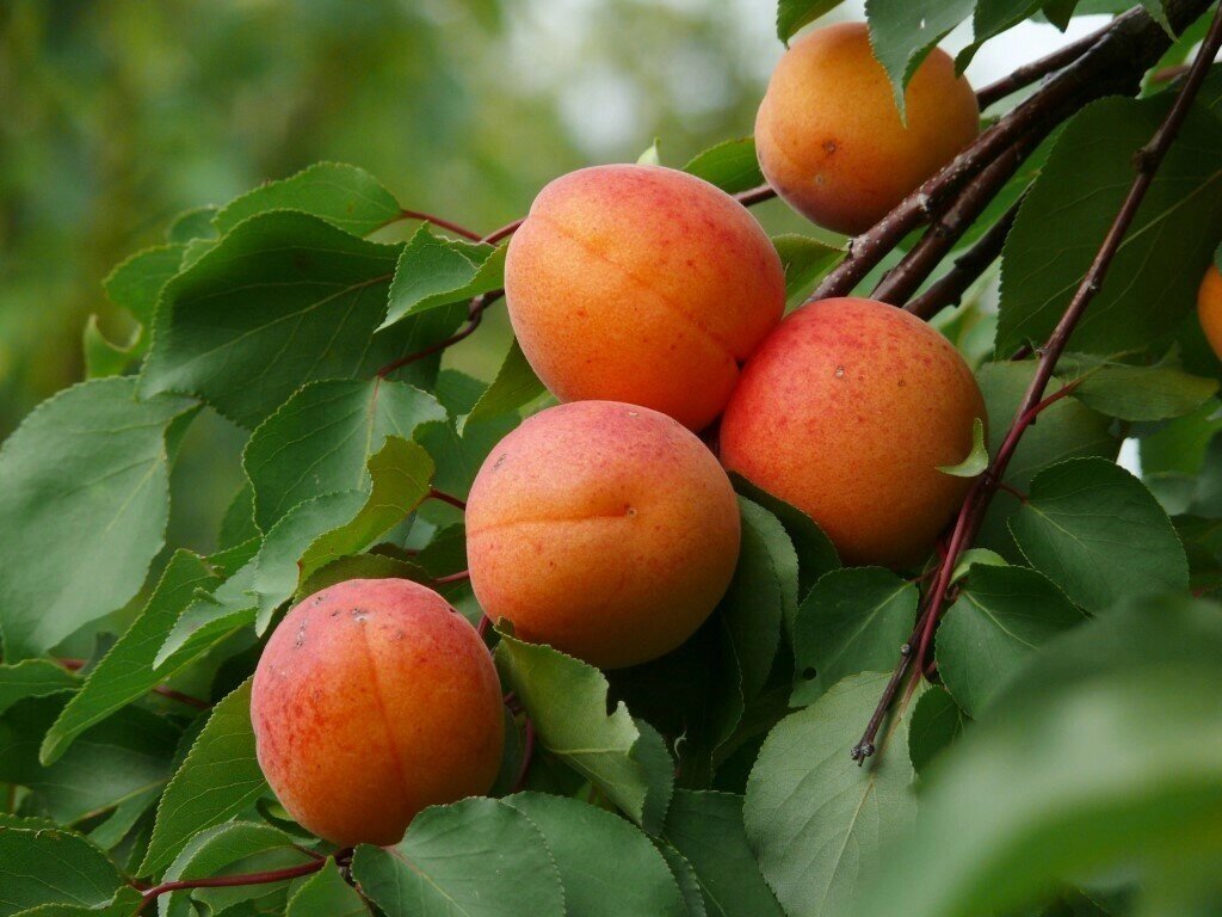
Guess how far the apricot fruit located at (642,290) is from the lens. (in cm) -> 31.6 cm
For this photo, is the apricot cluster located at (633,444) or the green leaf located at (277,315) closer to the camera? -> the apricot cluster
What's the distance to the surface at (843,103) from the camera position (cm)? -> 35.7 cm
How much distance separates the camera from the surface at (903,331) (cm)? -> 32.2 cm
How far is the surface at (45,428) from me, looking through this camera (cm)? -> 39.2 cm
